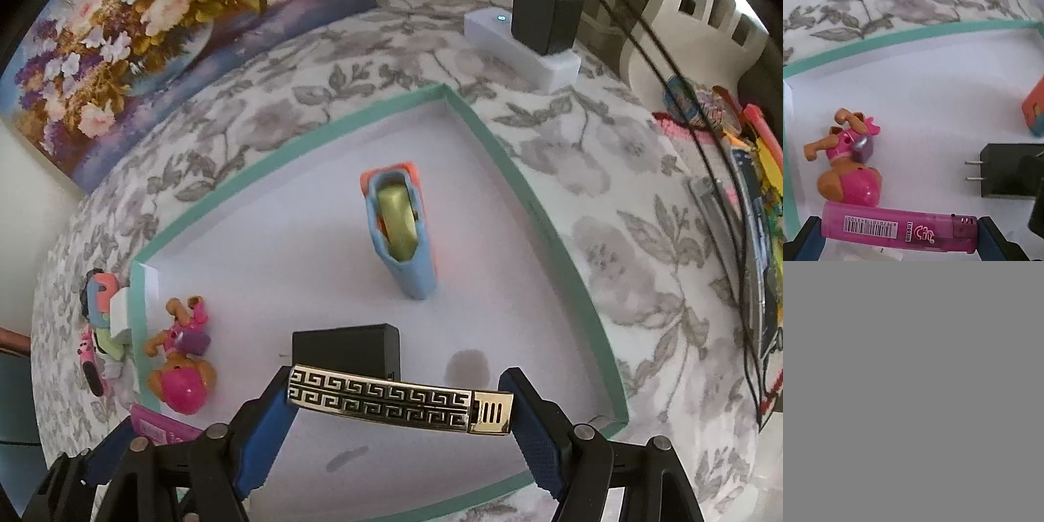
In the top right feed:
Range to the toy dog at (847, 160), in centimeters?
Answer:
15.8
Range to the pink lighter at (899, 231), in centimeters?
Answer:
10.7
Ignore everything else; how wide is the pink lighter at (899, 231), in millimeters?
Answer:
19
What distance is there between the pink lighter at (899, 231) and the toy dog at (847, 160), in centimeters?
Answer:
7.1
